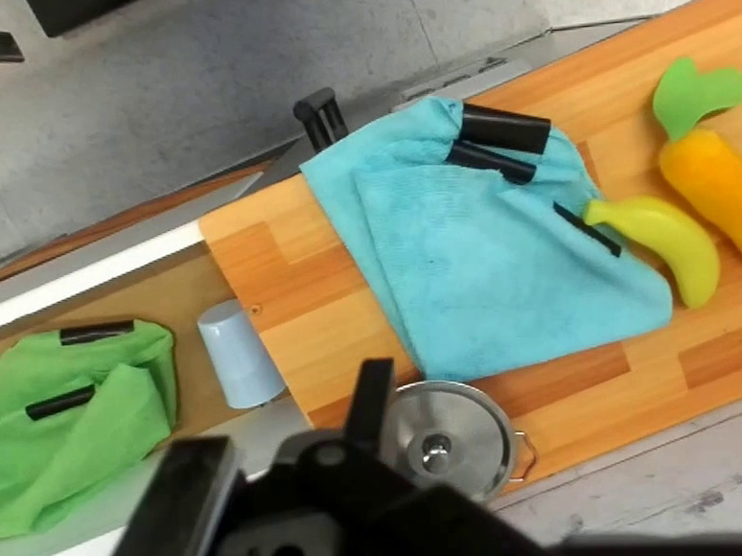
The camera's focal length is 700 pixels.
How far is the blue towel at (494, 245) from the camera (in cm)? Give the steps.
Actual size ≈ 16.4 cm
Opposite edges: (412, 105), (560, 356)
Size in the image = √((560 − 412)² + (356 − 105)²) = 291 px
Depth = focal length × actual size / size in the image = 700 × 16.4 / 291 = 39.5 cm
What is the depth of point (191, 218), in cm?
42.0
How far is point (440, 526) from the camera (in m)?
0.089
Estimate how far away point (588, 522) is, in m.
0.409
